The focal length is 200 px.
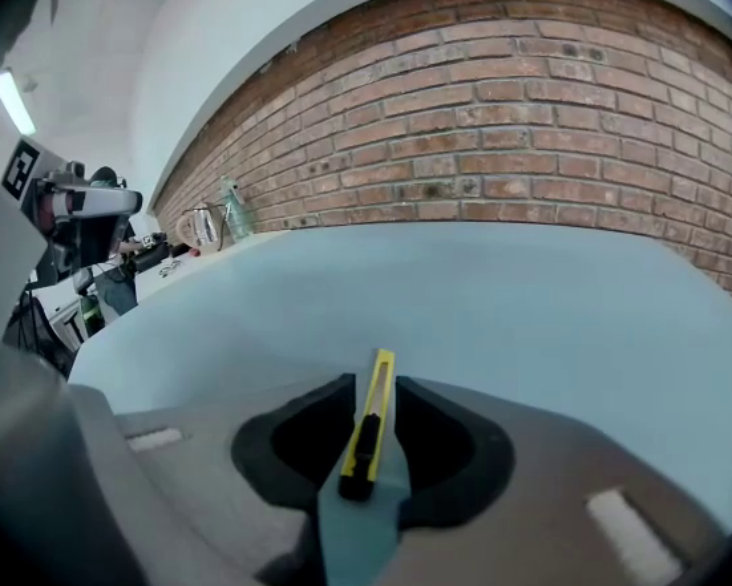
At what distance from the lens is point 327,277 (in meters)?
0.309

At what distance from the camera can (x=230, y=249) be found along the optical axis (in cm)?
68.4

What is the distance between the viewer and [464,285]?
221 mm

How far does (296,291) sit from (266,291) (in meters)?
0.061

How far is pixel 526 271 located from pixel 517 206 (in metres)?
0.283

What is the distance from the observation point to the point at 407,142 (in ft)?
1.398

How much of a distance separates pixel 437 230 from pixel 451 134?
0.782 feet

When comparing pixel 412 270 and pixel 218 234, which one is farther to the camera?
pixel 218 234

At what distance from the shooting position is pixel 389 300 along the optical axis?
224 mm

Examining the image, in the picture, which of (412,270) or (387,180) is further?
(387,180)

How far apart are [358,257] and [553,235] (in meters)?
0.391

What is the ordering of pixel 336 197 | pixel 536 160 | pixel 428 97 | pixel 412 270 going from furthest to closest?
pixel 336 197 → pixel 428 97 → pixel 536 160 → pixel 412 270

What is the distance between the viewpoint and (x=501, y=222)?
41.4cm

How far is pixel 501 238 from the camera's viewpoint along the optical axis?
32.1 centimetres

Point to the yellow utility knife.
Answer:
(367,435)

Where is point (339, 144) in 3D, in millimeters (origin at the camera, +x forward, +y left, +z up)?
(509, 83, 440)

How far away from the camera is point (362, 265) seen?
0.327m

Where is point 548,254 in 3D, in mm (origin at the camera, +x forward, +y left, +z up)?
(239, -279, 56)
